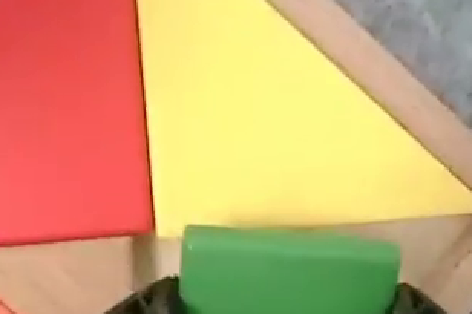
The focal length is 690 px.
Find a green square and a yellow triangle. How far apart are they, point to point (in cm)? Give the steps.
Green square: pixel (285, 307), depth ~ 11.9 cm
Yellow triangle: pixel (264, 138), depth ~ 13.8 cm
Gap in the image plane ~ 3.0 cm
Depth gap = 13.8 - 11.9 = 1.9 cm
Straight-line distance = sqrt(gap in the image plane**2 + depth gap**2) = sqrt(3.0**2 + 1.9**2) = 3.6 cm
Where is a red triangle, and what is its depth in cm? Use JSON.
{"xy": [16, 146], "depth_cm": 13.0}
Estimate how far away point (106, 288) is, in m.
0.132
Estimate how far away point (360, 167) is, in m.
0.141
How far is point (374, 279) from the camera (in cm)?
11.8
